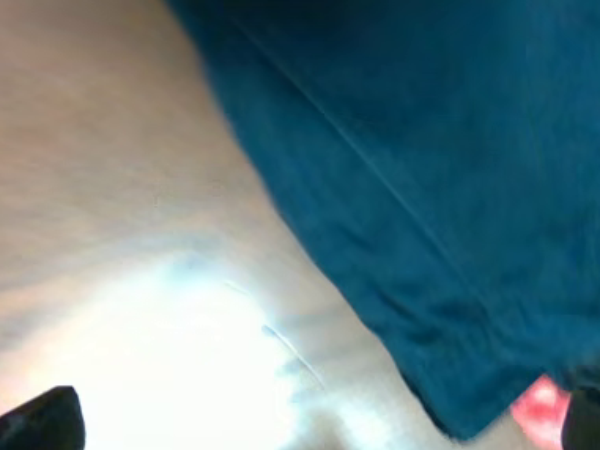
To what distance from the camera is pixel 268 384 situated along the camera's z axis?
9.86 inches

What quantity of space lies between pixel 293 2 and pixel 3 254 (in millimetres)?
166

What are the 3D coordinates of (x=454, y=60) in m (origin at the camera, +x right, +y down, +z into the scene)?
(0.064, -0.068, 0.210)

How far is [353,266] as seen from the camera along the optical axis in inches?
8.95

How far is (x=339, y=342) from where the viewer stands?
251 millimetres

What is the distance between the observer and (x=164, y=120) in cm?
22.8

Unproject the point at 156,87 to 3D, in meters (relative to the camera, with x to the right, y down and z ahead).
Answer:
(-0.062, -0.060, 0.226)

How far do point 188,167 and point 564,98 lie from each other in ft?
0.548

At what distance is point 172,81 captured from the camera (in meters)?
0.226

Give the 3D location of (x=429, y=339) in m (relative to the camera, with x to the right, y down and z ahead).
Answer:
(0.057, 0.051, 0.223)

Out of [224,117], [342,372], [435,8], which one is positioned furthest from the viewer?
[342,372]

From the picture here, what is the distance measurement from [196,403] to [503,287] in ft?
0.509

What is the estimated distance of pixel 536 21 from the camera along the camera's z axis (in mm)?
210

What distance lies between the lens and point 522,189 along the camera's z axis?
221 mm

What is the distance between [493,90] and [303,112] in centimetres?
8.0

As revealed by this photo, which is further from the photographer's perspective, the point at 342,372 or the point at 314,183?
the point at 342,372

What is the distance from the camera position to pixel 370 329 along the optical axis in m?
0.228

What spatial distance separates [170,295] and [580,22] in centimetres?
21.5

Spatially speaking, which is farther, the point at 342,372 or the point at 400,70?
the point at 342,372

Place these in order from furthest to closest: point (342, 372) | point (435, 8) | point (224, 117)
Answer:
point (342, 372), point (224, 117), point (435, 8)

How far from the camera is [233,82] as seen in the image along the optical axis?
0.220 metres

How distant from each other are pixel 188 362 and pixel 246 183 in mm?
90

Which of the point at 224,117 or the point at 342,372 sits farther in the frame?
the point at 342,372
